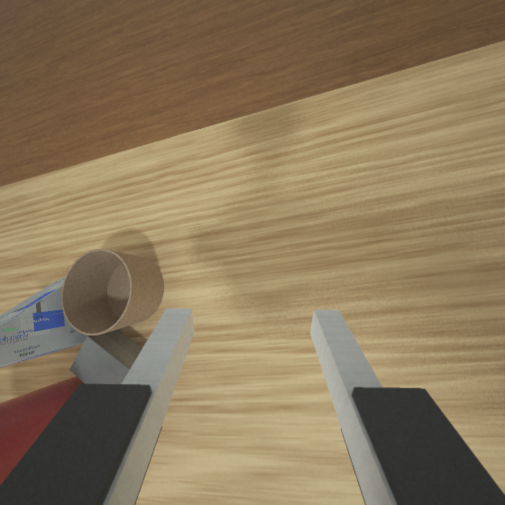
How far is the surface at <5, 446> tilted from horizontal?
89°
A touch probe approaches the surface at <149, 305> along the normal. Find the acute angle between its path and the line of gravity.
87°
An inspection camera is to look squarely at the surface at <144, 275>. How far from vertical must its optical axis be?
87°
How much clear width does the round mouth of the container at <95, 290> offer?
7 centimetres
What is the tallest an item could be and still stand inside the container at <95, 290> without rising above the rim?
4 centimetres
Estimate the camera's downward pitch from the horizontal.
75°
